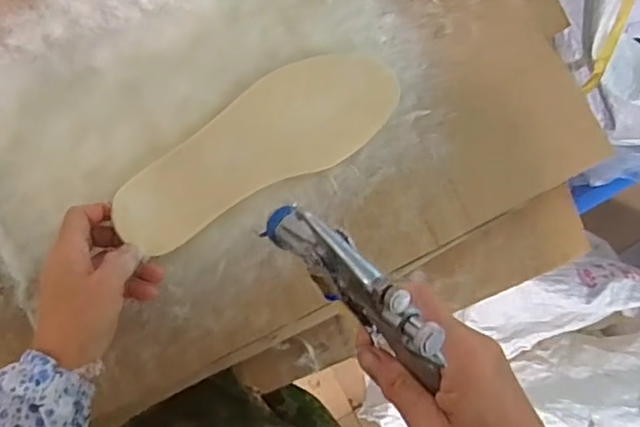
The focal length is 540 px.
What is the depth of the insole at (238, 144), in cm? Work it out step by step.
Edges: (113, 225), (396, 76)
Real span ≈ 27.0 cm
Span in pixels = √((396 − 113)² + (225 − 76)²) = 320 px
Depth = focal length × real span ÷ span in pixels = 540 × 27.0 ÷ 320 = 45.6 cm
